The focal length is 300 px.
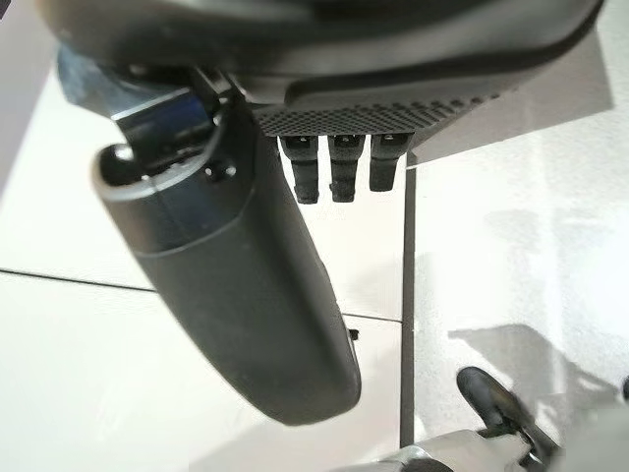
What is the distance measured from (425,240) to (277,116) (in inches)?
28.02

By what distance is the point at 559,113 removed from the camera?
613 millimetres

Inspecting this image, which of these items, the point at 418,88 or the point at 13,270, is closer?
the point at 418,88

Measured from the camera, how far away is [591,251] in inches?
20.68

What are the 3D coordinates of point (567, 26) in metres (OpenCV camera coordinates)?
(0.039, -0.033, 0.045)

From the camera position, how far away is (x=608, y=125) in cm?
54.9

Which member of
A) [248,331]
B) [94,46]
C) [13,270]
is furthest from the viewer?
[13,270]

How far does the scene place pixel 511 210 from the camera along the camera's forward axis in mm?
624

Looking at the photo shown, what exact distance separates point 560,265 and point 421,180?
356 millimetres

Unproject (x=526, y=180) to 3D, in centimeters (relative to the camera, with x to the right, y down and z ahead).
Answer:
(44.0, -13.0, 62.0)

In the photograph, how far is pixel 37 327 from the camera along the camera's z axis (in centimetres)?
24.6

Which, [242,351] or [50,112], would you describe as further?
[50,112]

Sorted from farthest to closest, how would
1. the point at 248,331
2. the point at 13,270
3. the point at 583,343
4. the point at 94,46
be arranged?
the point at 583,343, the point at 13,270, the point at 248,331, the point at 94,46

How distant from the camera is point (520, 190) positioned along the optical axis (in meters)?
0.624

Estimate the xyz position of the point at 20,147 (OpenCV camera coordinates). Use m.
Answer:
(-0.254, -0.083, 0.254)

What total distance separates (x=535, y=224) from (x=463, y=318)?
0.765 feet

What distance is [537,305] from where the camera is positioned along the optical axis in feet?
1.829

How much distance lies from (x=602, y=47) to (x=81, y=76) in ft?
2.955

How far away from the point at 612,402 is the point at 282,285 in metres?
0.673

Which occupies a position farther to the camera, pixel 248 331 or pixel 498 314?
pixel 498 314

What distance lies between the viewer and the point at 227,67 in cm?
4.8

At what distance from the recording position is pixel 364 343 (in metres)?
0.574

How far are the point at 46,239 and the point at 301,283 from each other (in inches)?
11.91
